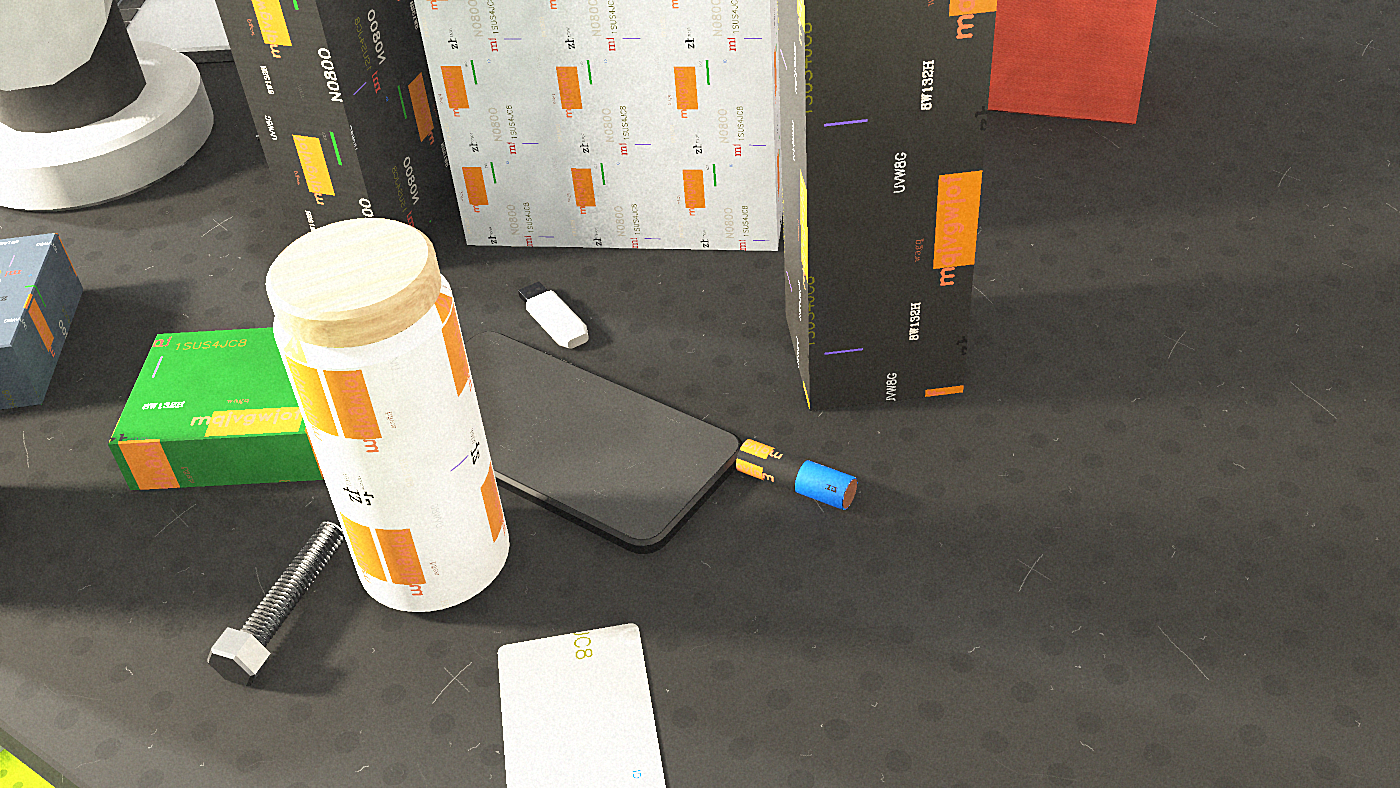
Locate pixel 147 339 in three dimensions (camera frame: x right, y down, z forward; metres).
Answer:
(-0.274, -0.027, 0.674)

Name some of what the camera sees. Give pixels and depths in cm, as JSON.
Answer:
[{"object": "battery", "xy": [796, 474], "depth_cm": 55.8}, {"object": "bolt", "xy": [253, 637], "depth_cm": 50.6}]

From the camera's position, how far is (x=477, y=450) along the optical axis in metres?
0.499

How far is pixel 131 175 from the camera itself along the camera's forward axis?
766mm

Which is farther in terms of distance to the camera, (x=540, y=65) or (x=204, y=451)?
(x=540, y=65)

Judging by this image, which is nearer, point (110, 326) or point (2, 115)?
point (110, 326)

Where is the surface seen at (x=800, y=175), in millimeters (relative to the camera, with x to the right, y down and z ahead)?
(40, -87, 539)

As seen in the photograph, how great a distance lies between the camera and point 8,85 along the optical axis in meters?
0.724

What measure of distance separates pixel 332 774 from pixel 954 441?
285 mm

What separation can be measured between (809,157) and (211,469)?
0.946 ft

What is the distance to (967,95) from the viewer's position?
1.661 ft

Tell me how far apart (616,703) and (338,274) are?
0.182 metres

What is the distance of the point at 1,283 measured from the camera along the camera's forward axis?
65.3 cm

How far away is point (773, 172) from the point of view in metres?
0.663

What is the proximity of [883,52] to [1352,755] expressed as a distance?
29.2 cm

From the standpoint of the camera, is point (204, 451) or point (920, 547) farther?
point (204, 451)

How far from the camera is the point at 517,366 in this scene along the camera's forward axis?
62.8cm

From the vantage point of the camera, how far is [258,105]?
0.654m
